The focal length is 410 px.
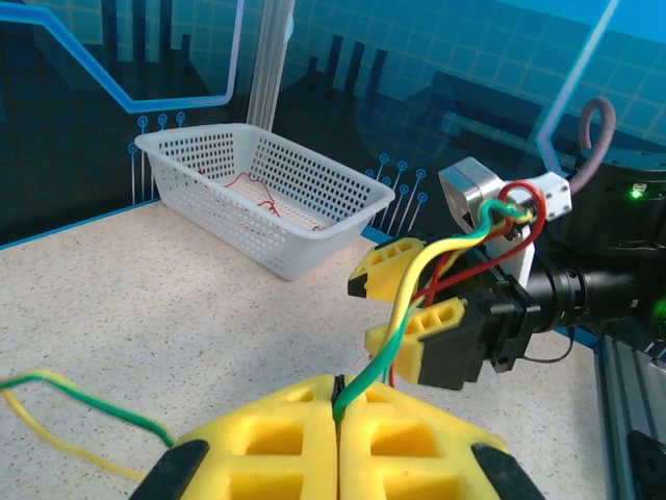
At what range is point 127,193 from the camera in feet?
2.097

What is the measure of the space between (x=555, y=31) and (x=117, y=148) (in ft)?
2.113

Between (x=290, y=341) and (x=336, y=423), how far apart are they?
41.3cm

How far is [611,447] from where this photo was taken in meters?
0.454

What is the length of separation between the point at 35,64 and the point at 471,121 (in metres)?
0.592

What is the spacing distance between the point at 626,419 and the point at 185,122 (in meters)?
0.767

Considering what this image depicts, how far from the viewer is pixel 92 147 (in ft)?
1.817

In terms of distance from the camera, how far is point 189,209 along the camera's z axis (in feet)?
2.013

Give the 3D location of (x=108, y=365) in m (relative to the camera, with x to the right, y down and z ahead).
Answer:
(-0.215, 0.111, 0.385)

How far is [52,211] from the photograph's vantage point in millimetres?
547

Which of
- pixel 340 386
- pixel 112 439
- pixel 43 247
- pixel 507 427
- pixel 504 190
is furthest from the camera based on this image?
pixel 43 247

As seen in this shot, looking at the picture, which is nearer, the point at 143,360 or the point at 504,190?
the point at 504,190

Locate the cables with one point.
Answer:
[447, 247]

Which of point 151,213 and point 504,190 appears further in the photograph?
point 151,213

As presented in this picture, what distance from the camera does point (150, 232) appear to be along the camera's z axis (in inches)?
22.99

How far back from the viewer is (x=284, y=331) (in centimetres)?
48.4

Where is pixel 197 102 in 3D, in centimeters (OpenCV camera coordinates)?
(-23.0, -24.8, 68.2)

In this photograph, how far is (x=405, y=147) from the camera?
2.343 feet
